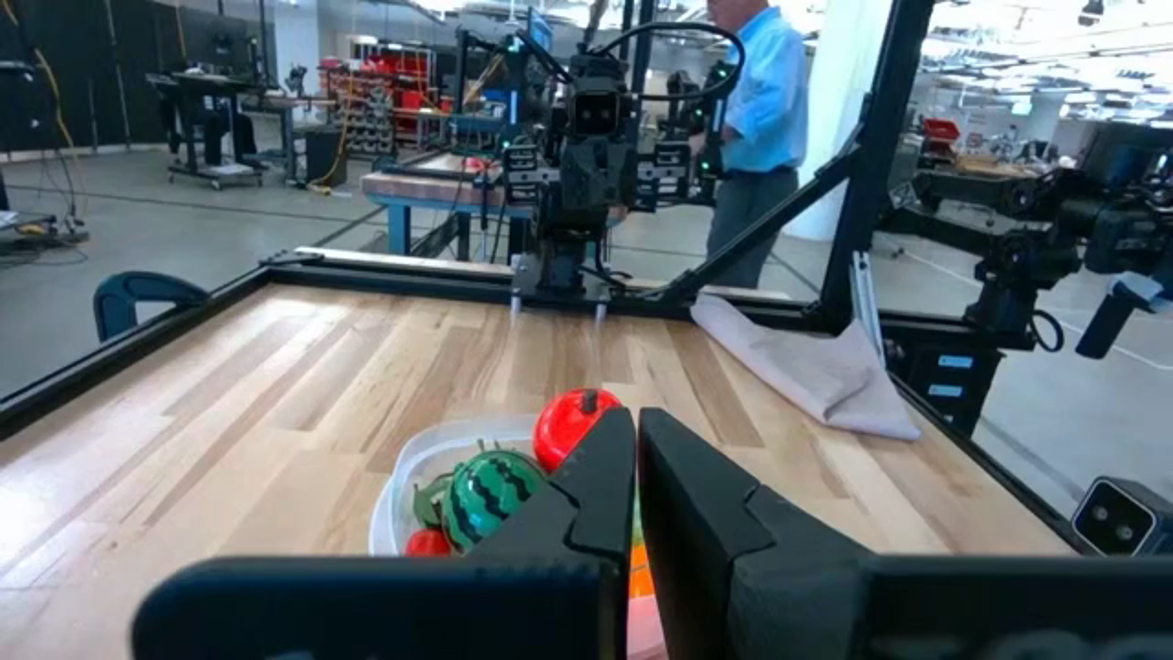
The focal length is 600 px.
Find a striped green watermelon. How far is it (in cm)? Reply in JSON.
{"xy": [499, 477], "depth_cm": 31.0}
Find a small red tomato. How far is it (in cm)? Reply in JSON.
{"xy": [426, 543], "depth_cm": 30.7}
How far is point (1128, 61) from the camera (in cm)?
356.1
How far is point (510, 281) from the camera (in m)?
0.81
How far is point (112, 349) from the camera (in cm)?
49.3
